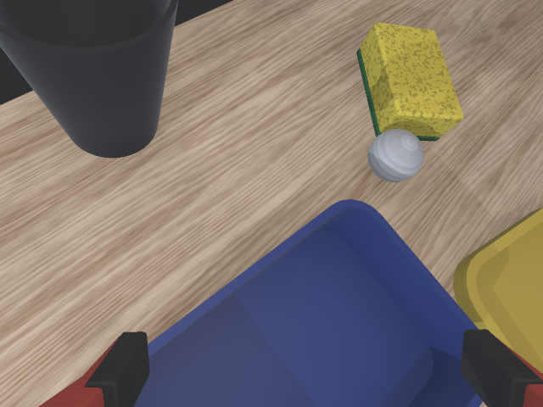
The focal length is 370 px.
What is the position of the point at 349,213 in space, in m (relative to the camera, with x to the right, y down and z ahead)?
(0.048, 0.006, 0.225)

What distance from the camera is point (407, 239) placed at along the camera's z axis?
0.901 feet

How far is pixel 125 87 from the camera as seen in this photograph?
0.570 ft

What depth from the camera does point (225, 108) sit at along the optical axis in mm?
279

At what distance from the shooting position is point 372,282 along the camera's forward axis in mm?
251

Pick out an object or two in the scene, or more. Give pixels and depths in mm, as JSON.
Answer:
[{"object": "ball", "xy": [395, 155], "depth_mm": 257}, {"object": "cup", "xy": [96, 79], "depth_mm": 160}, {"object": "sponge", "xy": [407, 81], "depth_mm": 287}, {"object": "tray", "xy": [320, 328], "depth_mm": 230}]

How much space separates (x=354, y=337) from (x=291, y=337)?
42mm

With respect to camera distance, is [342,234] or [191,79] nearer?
[342,234]

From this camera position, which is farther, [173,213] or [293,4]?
[293,4]

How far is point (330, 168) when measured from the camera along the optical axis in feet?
0.924

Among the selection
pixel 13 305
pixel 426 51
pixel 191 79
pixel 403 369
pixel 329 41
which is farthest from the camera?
pixel 329 41

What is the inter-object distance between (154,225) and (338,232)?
0.404ft

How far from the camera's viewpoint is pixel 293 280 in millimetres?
238

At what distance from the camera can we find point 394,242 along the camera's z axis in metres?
0.215

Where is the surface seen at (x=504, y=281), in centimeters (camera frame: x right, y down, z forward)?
(17.7, 5.9, 27.8)

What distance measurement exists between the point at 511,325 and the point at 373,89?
8.17 inches

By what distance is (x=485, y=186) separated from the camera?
31.4cm

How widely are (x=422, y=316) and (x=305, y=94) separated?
7.46 inches
